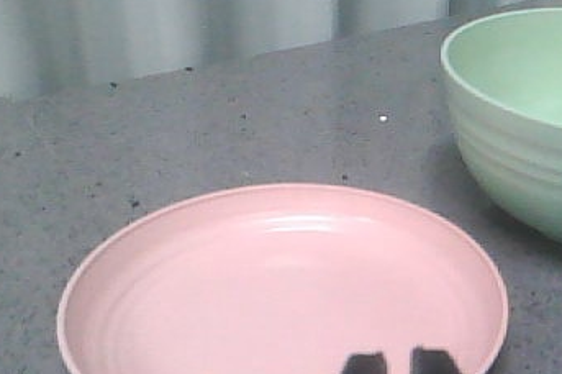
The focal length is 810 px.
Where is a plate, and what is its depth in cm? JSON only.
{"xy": [212, 323], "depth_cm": 37.5}
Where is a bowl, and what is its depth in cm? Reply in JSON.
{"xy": [525, 71], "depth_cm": 51.6}
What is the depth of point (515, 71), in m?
0.51
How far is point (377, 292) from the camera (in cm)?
40.1
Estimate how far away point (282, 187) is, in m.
0.44
